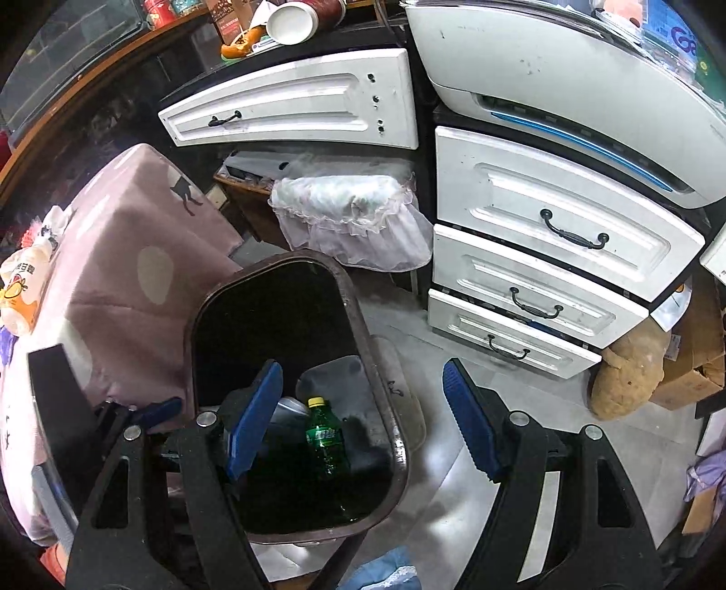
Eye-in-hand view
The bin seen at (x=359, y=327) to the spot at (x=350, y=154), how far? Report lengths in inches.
Estimated: 16.6 inches.
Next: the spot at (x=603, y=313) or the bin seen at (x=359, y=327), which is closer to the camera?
The bin seen at (x=359, y=327) is closer to the camera.
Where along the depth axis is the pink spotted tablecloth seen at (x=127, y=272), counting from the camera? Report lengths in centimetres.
19.5 centimetres.
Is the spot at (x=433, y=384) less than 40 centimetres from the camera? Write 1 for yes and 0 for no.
0
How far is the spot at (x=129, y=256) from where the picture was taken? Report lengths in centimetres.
Roughly 19.8 centimetres.
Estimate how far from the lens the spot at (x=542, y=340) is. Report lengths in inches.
Roughly 19.2 inches.
